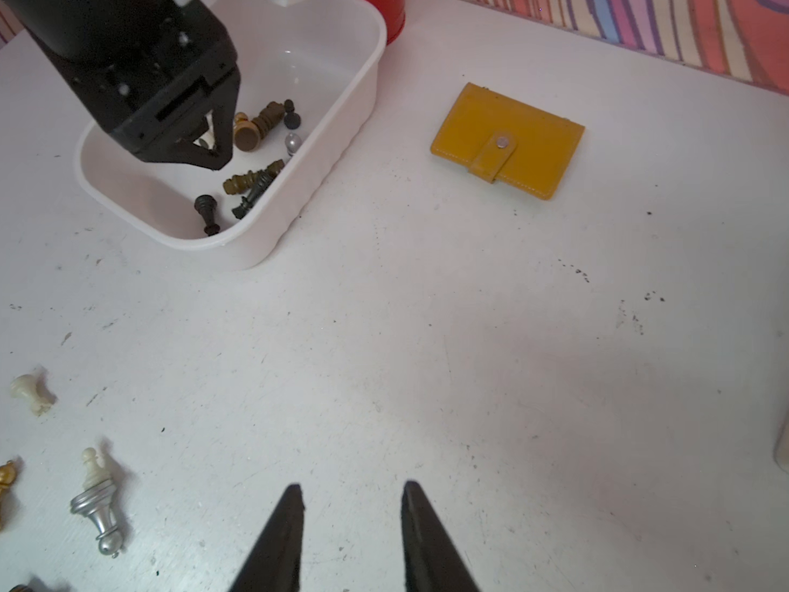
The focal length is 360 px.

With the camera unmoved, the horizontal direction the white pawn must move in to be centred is right.
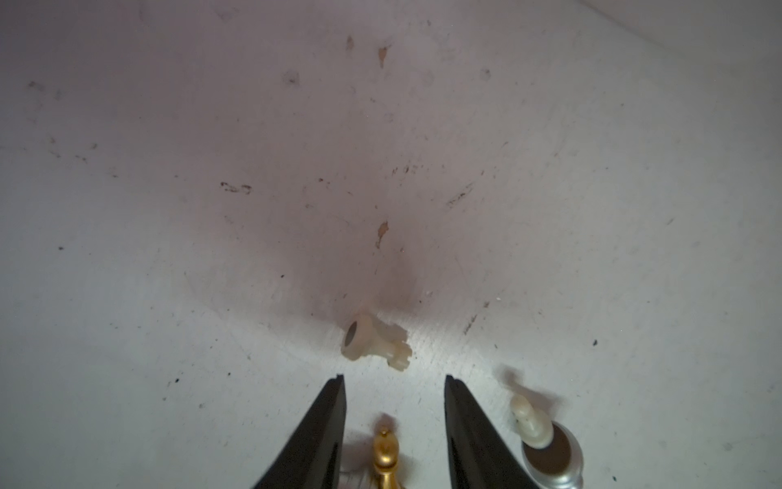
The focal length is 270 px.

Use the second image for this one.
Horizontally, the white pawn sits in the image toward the right.
